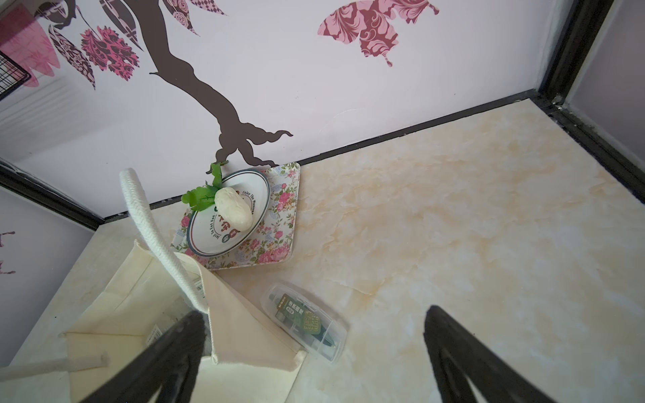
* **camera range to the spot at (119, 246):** 58.8 centimetres
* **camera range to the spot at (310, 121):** 49.3 centimetres
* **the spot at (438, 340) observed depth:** 8.6 centimetres
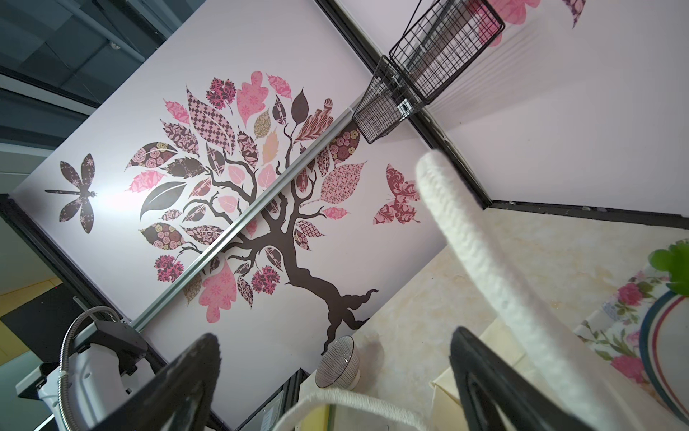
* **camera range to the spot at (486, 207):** 70.9 centimetres
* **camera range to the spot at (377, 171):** 72.4 centimetres
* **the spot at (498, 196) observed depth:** 67.2 centimetres
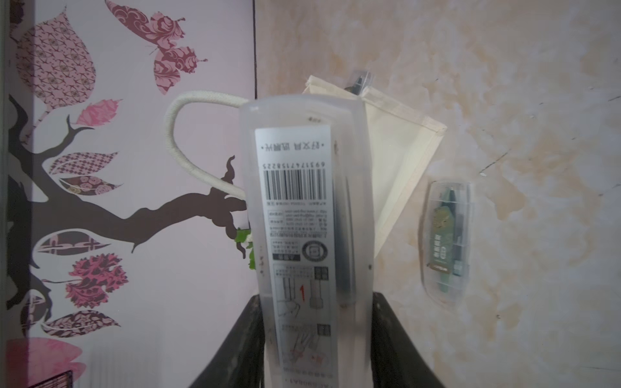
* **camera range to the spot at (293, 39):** 46.9 centimetres
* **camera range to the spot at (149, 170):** 46.0 centimetres
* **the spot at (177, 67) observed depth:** 51.5 centimetres
